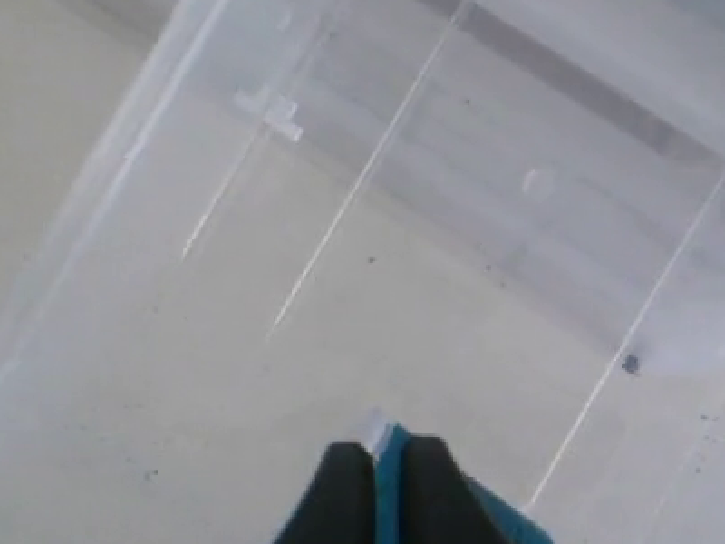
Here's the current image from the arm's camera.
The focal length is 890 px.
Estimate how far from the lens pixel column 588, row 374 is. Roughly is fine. approximately 352 millimeters
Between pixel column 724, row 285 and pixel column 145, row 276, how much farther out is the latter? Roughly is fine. approximately 89 millimeters
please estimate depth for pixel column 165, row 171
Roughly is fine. approximately 360 millimeters
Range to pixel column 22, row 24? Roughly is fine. approximately 369 millimeters
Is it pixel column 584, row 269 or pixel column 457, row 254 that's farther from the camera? pixel column 457, row 254
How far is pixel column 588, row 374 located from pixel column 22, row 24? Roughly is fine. approximately 268 millimeters
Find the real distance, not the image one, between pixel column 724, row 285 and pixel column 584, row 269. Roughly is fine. approximately 53 millimeters
